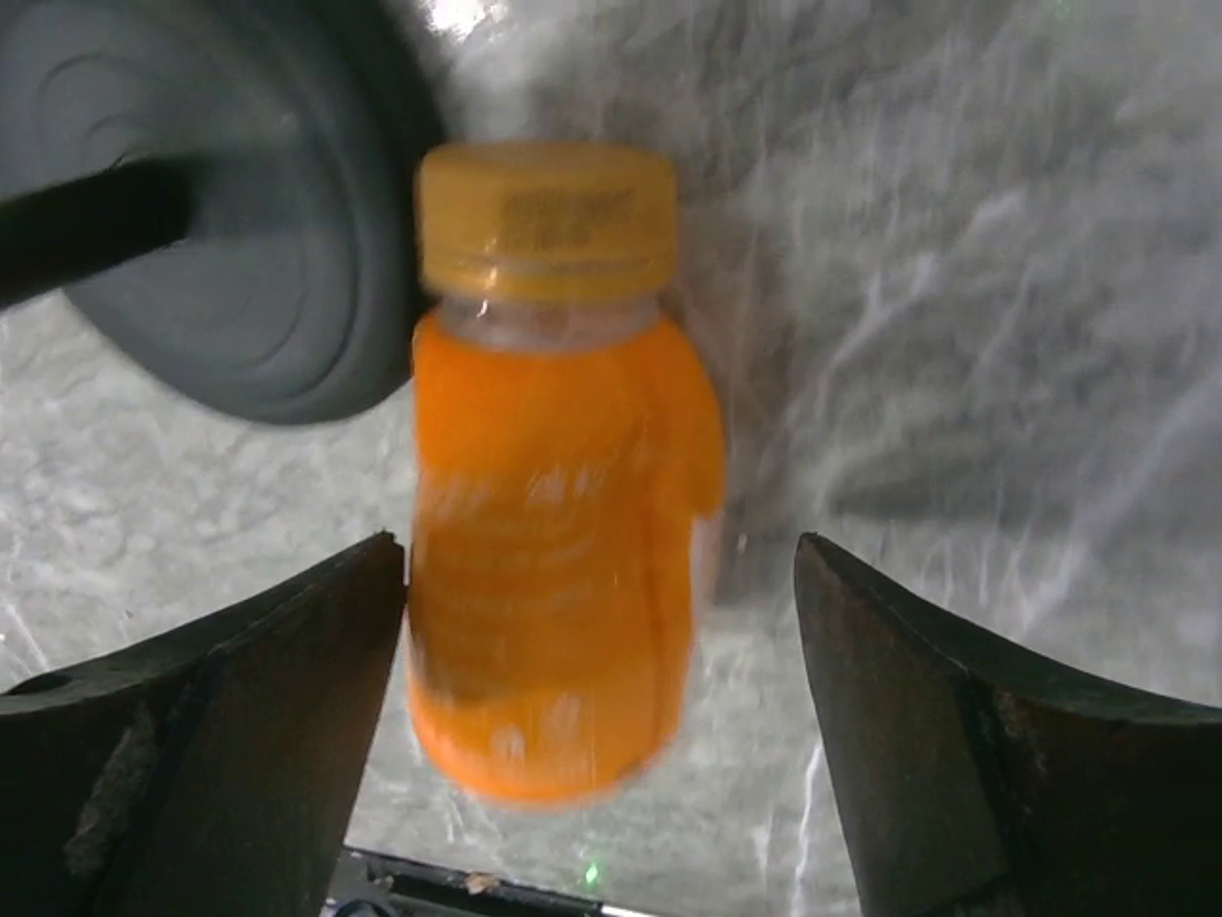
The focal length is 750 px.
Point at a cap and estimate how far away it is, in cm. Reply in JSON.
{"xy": [524, 220], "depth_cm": 10.4}
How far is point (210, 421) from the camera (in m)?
0.212
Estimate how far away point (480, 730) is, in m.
0.131
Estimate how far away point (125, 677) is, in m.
0.077
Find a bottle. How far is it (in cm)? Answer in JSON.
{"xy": [569, 444], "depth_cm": 11.3}
